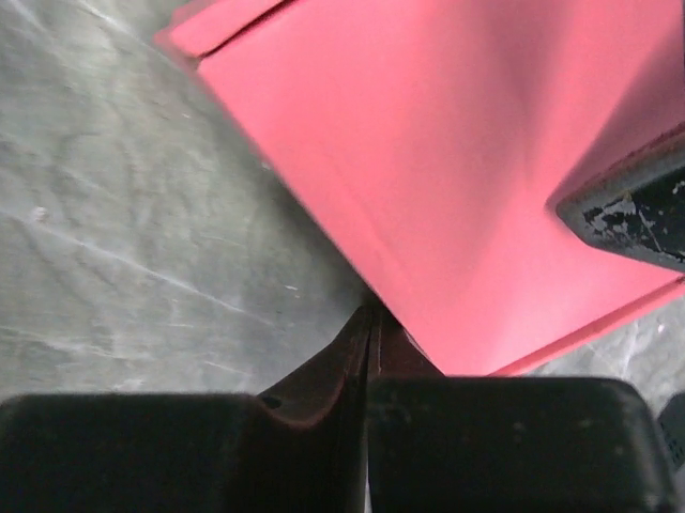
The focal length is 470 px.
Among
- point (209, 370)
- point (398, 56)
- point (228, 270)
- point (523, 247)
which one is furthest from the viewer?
point (209, 370)

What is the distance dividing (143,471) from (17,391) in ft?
0.47

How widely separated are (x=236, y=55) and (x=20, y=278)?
0.291ft

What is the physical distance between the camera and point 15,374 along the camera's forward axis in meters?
0.14

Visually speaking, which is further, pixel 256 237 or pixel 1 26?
pixel 256 237

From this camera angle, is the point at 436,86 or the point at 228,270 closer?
the point at 436,86

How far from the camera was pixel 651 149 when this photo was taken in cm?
7.5

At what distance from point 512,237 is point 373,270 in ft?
0.11

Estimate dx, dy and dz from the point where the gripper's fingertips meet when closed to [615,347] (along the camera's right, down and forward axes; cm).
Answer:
(10.9, 2.2, 4.2)

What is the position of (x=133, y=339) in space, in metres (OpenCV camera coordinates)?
(-0.060, 0.024, 0.142)

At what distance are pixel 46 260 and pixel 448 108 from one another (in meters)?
0.10

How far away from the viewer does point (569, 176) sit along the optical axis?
0.10m

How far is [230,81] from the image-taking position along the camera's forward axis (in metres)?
0.07

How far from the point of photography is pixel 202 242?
12.5 centimetres

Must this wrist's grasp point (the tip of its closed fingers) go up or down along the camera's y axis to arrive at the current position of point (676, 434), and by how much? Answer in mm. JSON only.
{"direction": "down", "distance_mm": 78}

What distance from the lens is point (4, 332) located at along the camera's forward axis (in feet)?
0.44

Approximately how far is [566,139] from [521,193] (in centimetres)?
1.4

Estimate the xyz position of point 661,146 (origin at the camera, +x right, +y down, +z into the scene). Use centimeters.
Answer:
(5.3, -1.8, 7.2)

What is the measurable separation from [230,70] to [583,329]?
119 mm

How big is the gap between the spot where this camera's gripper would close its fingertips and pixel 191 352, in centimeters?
5.9

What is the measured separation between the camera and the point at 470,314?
0.12 metres

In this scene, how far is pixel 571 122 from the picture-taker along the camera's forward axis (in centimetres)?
8.9

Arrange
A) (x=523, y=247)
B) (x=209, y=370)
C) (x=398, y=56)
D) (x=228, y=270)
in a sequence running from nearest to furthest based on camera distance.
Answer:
(x=398, y=56)
(x=523, y=247)
(x=228, y=270)
(x=209, y=370)

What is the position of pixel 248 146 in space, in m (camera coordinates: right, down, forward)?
(-0.021, -0.026, 0.111)

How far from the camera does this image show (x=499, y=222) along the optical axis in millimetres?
102

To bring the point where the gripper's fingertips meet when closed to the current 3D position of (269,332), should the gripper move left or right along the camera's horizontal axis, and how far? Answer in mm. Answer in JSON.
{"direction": "left", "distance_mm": 34}

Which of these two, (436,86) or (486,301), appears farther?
(486,301)
